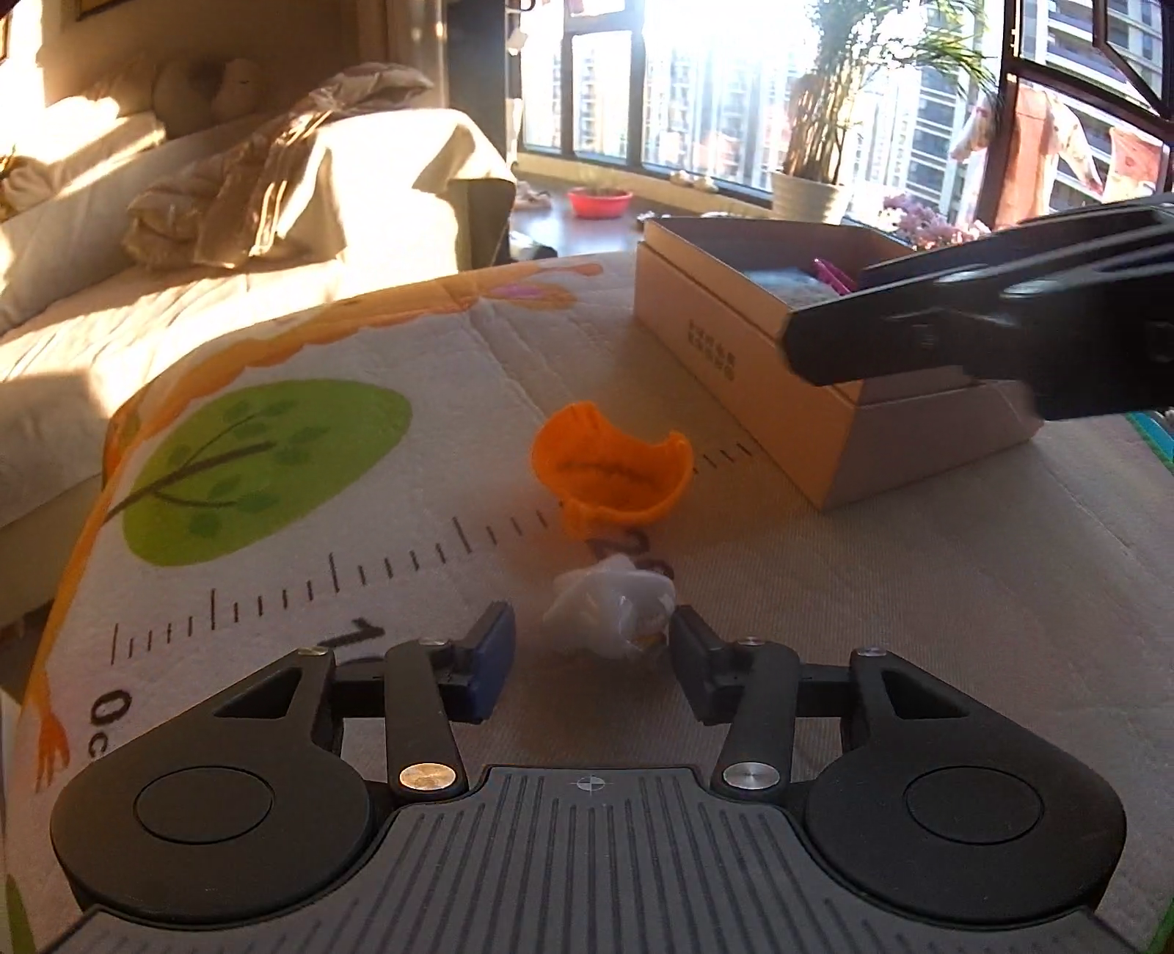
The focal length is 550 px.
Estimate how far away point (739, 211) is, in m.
2.272
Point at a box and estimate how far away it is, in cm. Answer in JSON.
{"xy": [795, 410], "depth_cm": 21.1}
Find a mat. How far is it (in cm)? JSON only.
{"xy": [367, 514], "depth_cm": 20.3}
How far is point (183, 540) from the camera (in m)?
0.186
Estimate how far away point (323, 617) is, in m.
0.165
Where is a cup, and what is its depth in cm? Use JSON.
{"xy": [613, 474], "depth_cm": 20.3}
